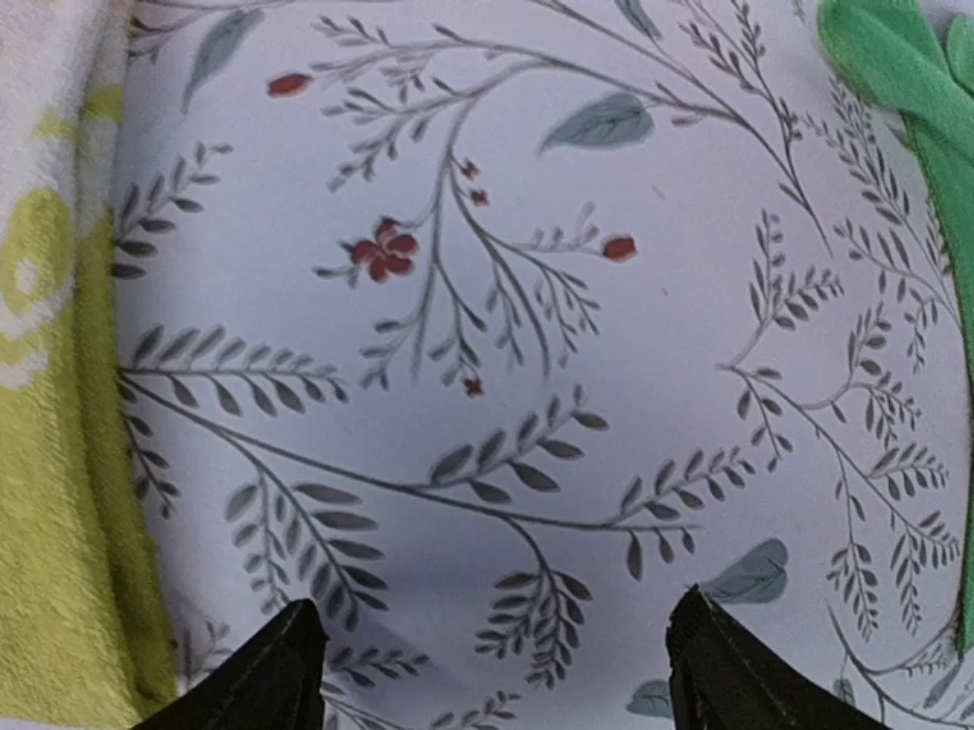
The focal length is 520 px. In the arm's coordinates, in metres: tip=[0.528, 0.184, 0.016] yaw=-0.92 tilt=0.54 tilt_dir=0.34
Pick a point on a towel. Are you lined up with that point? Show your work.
Towel: at (85, 653)
Spot straight below the gripper: (489, 610)
Offset right in the image ≈ -0.082 m
Offset up in the image ≈ -0.004 m
Image right, in the arm's axes = (cos(yaw), sin(yaw)) = (cos(-0.92), sin(-0.92)) = (0.606, -0.796)
Image up, in the arm's axes = (-sin(yaw), cos(yaw)) = (0.796, 0.606)
Move = offset right × image right + offset up × image up = -0.082 × (0.606, -0.796) + (-0.004) × (0.796, 0.606) = (-0.053, 0.063) m
Target = tip + move = (0.528, 0.184) + (-0.053, 0.063) = (0.475, 0.247) m
Distance to move = √((-0.053)² + 0.063²) = 0.082 m
Lined up (within 0.02 m)? 0.082 ≥ 0.02, so no
